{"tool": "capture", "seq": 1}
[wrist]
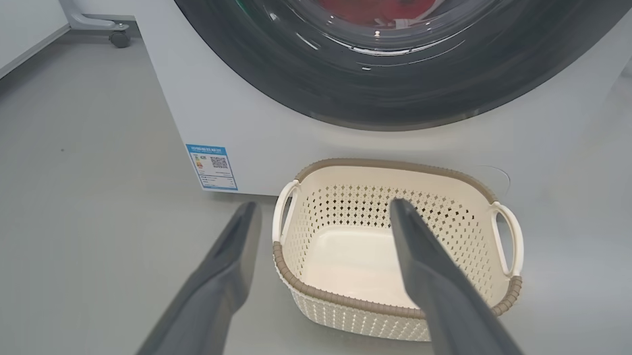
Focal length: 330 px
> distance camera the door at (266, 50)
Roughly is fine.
334 millimeters.
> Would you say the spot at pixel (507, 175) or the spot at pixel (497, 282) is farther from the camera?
The spot at pixel (507, 175).
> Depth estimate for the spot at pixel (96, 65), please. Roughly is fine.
890 millimeters.
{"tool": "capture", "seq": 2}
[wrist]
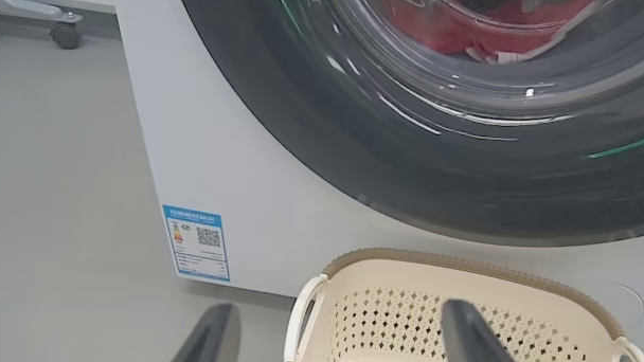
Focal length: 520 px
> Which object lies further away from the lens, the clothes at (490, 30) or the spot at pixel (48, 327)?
The spot at pixel (48, 327).
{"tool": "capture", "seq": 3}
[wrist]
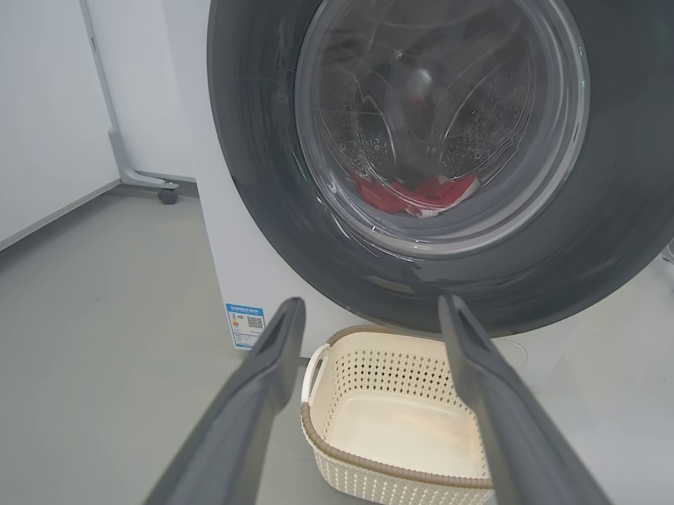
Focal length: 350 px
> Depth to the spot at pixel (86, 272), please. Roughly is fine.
823 millimeters.
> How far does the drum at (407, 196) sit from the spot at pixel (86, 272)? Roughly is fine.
767 millimeters.
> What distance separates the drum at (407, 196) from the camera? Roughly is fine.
448 millimeters.
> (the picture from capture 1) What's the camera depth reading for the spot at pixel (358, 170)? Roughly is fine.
458 millimeters.
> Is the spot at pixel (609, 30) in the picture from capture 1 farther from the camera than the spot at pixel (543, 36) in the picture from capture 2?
No.
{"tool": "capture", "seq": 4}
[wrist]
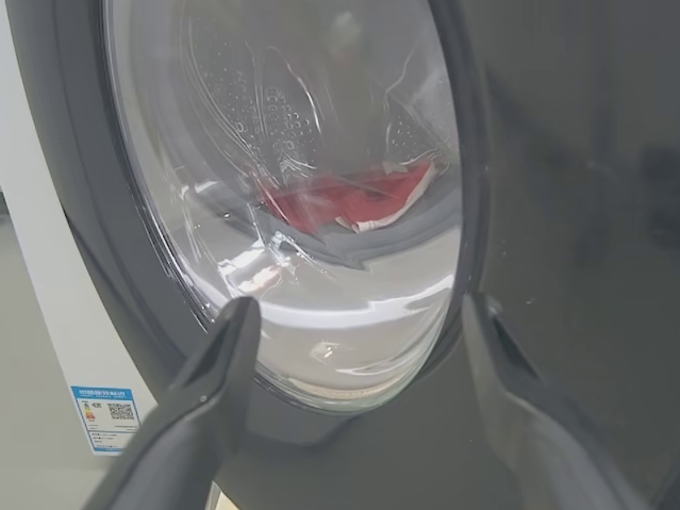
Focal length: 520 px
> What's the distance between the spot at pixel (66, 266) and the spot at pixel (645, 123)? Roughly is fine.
465 millimeters.
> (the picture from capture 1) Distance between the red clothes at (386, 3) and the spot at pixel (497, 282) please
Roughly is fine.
334 millimeters.
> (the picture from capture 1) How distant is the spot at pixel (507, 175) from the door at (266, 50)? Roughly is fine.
368 millimeters.
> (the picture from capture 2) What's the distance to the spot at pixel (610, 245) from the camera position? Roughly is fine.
435 millimeters.
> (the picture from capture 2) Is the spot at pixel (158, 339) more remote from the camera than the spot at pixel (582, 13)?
Yes.
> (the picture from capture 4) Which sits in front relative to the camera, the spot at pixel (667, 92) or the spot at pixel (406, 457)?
The spot at pixel (667, 92).
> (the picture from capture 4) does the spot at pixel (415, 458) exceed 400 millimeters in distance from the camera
No.
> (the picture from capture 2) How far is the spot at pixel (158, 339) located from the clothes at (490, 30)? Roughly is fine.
432 millimeters.
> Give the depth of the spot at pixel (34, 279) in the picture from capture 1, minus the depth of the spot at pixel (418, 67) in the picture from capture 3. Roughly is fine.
118 millimeters.
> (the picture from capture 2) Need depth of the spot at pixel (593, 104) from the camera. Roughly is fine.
363 millimeters.
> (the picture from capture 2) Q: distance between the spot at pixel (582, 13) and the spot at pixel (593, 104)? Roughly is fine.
67 millimeters.
